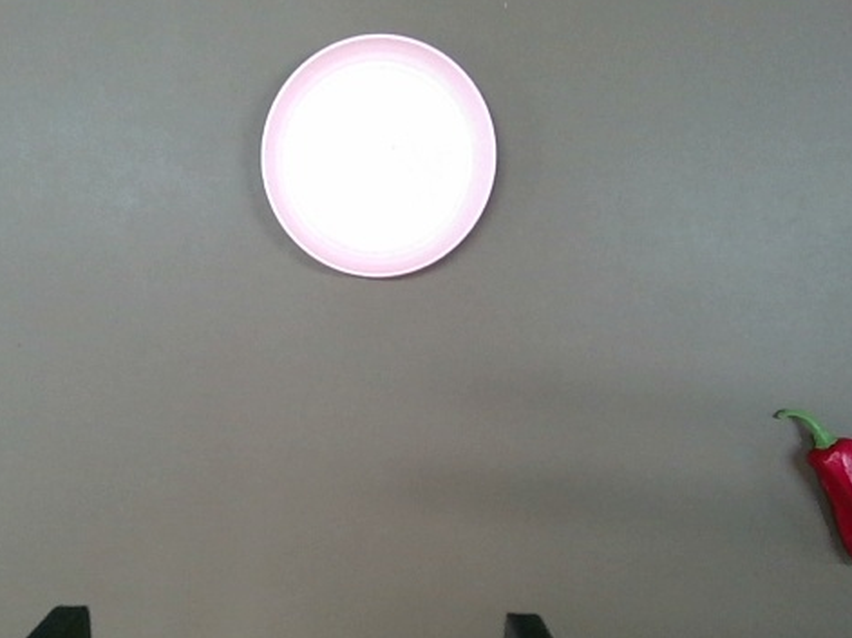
Query: Please state how far the red chili pepper at (x=849, y=476) has to travel left/right, up/down and forward/back, in directions relative to the camera, to get to the pink plate at (x=378, y=154). Roughly is fine.
Result: left 424 mm; up 282 mm; back 18 mm
Query: Looking at this image, is the pink plate at (x=378, y=154) too wide for a gripper whose fingers open to 300 mm? (yes/no)
Result: no
